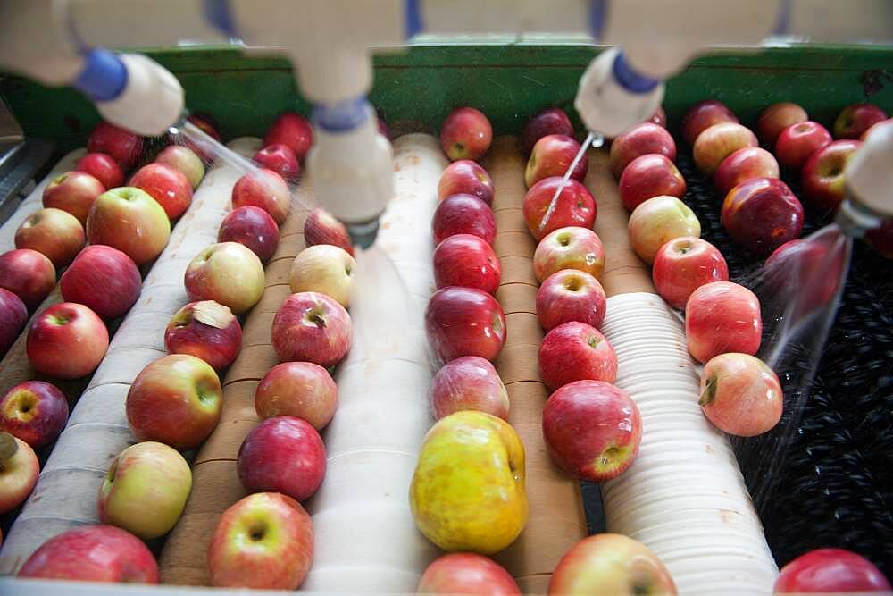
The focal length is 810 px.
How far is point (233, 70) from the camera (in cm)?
100.8
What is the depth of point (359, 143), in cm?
34.5
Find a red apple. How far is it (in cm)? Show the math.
Position in the image: (94, 558)
Endpoints: (28, 558), (154, 559)
Span in pixels = √((154 - 28)² + (559 - 558)²) = 126 px
True span ≈ 8.0 cm
Depth = focal length × true span / span in pixels = 810 × 8.0 / 126 = 51.4 cm
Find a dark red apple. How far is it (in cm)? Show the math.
Position in the image: (762, 214)
Endpoints: (722, 211), (802, 219)
Span in pixels = √((802 - 722)² + (219 - 211)²) = 80 px
True span ≈ 7.7 cm
Depth = focal length × true span / span in pixels = 810 × 7.7 / 80 = 78.0 cm
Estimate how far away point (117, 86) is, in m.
0.363
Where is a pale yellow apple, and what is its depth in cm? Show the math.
Position in the image: (470, 483)
Endpoints: (468, 549), (471, 410)
Span in pixels = √((471 - 468)² + (549 - 410)²) = 139 px
True span ≈ 9.2 cm
Depth = focal length × true span / span in pixels = 810 × 9.2 / 139 = 53.6 cm
